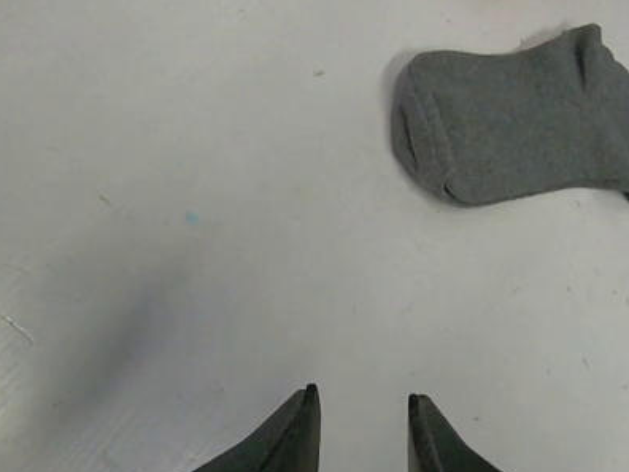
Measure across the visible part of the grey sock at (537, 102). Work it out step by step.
Actual size ≈ 8.9 cm
Edges: (536, 192), (539, 46)
Size in pixels = √((539 - 536)² + (192 - 46)²) = 146 px
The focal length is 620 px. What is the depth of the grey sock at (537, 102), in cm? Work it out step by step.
Depth = focal length × actual size / size in pixels = 620 × 8.9 / 146 = 37.8 cm
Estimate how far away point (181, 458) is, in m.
0.281
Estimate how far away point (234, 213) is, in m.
0.297
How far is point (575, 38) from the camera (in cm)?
38.7
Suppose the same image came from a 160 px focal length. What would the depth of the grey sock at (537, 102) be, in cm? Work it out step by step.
Depth = focal length × actual size / size in pixels = 160 × 8.9 / 146 = 9.8 cm
